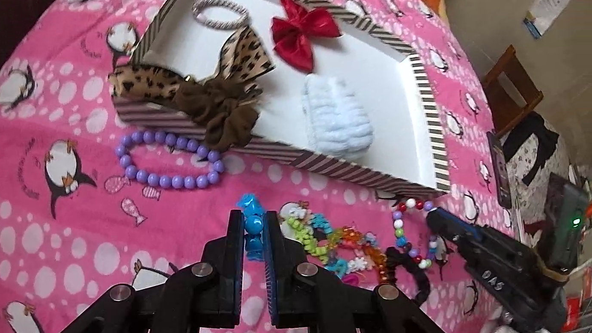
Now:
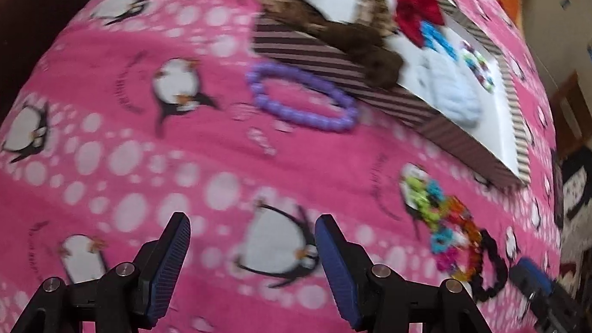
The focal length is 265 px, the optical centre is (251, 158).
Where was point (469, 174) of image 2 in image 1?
[370, 194]
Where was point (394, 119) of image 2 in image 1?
[268, 160]
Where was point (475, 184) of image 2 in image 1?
[379, 203]
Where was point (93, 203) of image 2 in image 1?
[18, 277]
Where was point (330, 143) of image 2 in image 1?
[197, 201]
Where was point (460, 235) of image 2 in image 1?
[361, 260]
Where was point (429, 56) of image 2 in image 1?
[310, 84]
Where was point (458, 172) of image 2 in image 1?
[354, 196]
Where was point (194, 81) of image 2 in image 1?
[74, 162]
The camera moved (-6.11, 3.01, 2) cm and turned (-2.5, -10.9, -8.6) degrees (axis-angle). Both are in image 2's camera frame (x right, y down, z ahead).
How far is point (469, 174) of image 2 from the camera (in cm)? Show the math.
Match in image 1: (370, 194)
Lens distortion: too large to triangulate
Depth: about 19.3 cm
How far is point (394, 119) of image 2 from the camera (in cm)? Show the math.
Match in image 1: (268, 160)
Lens distortion: too large to triangulate
Depth: about 19.2 cm
